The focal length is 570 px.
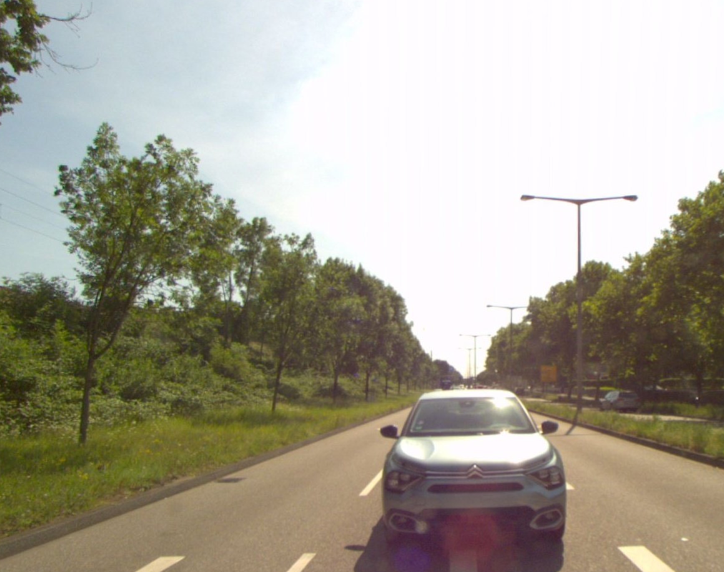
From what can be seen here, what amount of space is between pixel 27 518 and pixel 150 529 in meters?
1.34

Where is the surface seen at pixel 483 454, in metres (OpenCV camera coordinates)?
(1.21, 1.65, 5.29)

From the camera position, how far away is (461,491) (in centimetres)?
457

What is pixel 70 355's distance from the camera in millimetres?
21051

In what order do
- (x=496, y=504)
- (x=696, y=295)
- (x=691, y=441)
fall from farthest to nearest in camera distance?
(x=696, y=295)
(x=691, y=441)
(x=496, y=504)

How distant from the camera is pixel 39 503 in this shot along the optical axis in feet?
25.5

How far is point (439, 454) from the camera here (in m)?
5.49

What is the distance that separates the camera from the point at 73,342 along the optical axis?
78.3ft

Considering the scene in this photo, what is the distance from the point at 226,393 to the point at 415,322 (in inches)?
1203

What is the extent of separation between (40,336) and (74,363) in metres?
3.30

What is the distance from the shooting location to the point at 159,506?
8.61 m

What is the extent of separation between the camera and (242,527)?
711cm

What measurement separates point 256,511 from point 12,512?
9.92 ft

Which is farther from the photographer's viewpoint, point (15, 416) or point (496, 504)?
point (15, 416)

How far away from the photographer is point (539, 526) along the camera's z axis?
4.39m

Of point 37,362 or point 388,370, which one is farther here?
point 388,370

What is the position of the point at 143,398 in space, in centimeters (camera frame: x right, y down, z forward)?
(-756, 415, 2127)

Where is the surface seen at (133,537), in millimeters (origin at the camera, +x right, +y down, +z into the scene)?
(-2714, 3072, 6915)

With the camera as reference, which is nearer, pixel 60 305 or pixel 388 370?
pixel 60 305

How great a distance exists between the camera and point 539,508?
4584 mm

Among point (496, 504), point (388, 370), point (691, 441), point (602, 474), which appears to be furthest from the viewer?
point (388, 370)

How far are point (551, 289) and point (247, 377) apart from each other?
52.3 meters

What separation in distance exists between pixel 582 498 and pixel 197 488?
6436 mm
